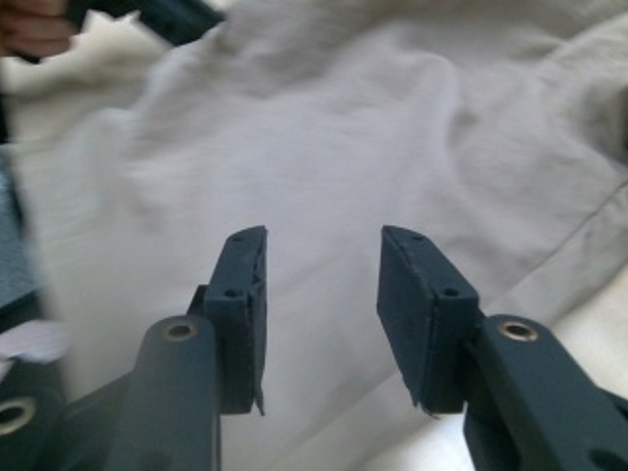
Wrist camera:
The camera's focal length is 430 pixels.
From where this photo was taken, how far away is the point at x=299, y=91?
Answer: 28.5 cm
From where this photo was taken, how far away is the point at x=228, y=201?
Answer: 23.3 cm
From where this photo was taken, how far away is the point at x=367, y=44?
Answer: 29.8 cm
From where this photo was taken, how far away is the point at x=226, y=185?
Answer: 24.0 cm
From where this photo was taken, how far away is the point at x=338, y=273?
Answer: 19.9 cm
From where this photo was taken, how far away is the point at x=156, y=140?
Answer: 26.9 cm
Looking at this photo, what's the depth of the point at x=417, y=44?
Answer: 29.1 cm
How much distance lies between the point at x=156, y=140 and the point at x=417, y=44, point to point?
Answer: 18.5 cm
